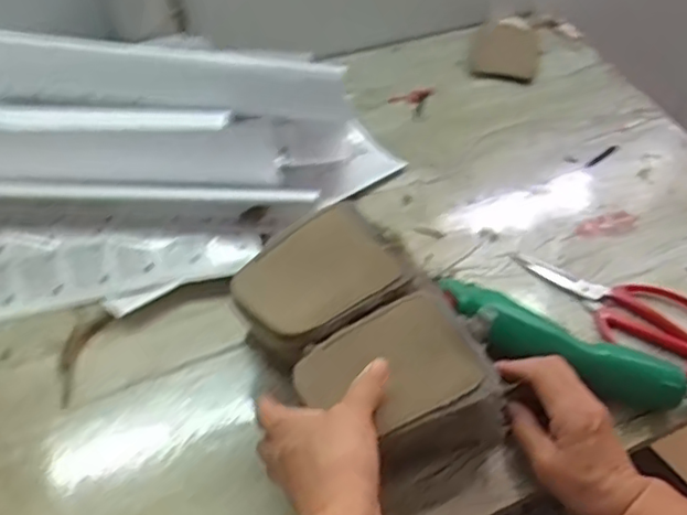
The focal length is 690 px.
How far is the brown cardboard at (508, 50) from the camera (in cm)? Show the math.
Endpoints: (468, 50), (541, 50)
Actual size ≈ 9.2 cm
Size in pixels = 541 - 468 = 73 px
Distance from the camera = focal length · actual size / size in pixels = 690 · 9.2 / 73 = 87.0 cm
